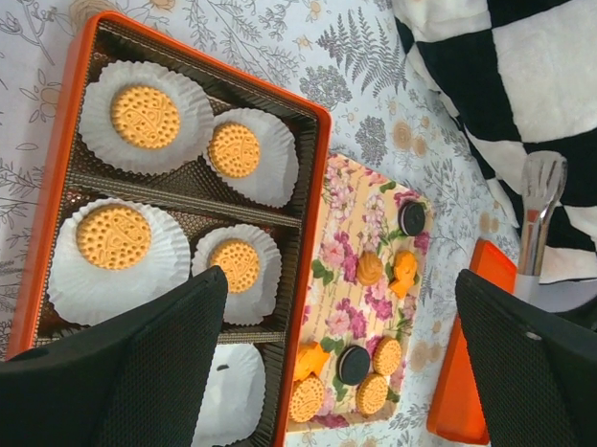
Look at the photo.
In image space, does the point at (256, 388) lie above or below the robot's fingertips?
below
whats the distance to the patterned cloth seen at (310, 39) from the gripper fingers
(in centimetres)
35.9
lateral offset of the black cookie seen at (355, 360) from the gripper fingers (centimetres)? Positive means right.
1.1
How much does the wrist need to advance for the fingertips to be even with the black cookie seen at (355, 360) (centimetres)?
10.3
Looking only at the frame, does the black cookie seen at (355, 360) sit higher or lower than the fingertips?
lower
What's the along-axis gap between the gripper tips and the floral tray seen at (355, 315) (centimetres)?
14.9
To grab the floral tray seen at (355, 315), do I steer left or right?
right
